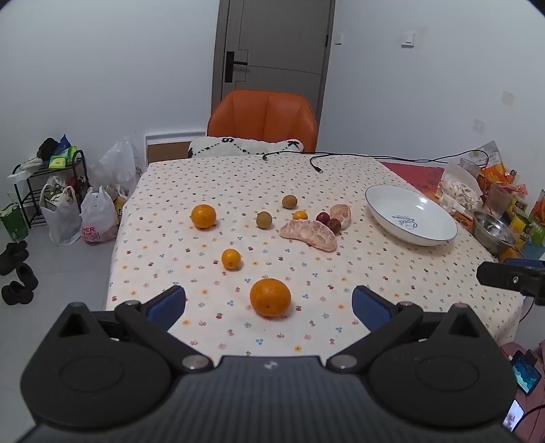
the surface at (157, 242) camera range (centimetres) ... 35
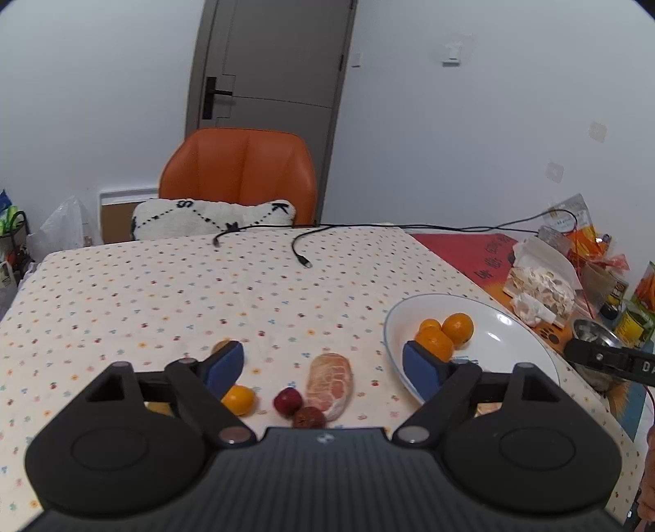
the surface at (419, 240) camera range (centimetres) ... 65
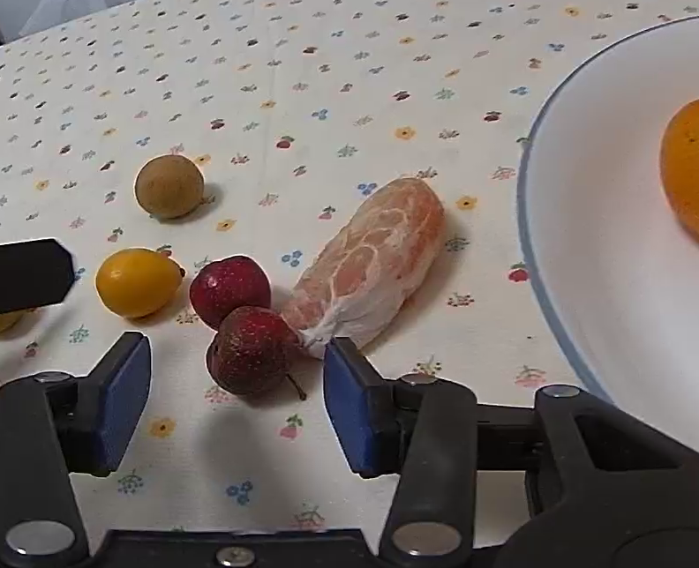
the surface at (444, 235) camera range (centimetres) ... 22
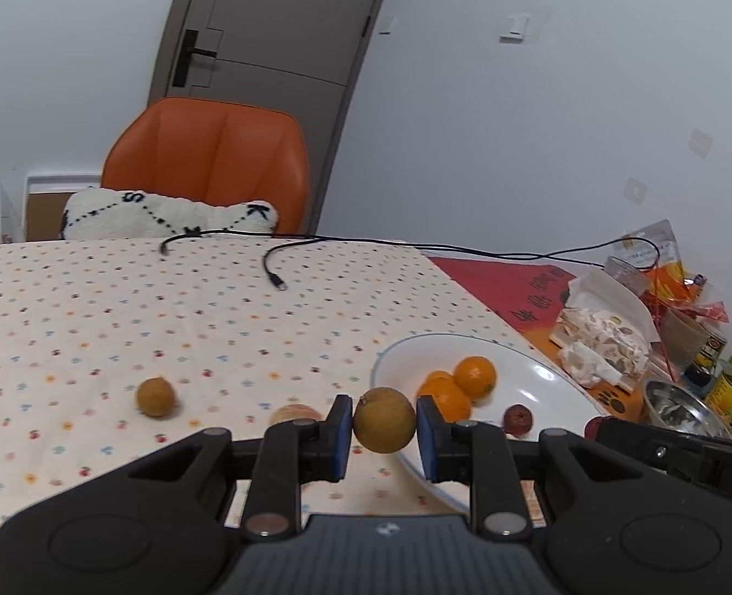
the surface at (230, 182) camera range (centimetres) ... 86
